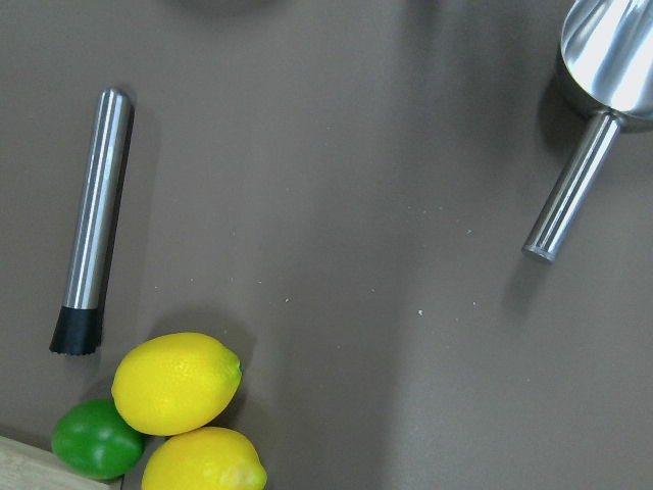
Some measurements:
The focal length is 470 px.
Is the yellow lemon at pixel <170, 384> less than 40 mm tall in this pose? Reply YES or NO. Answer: NO.
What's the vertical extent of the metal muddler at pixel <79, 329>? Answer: 26 mm.
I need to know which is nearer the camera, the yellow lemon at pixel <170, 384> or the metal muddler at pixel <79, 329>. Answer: The yellow lemon.
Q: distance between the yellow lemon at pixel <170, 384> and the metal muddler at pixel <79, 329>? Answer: 106 mm.
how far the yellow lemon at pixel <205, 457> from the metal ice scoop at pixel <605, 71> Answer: 351 mm.
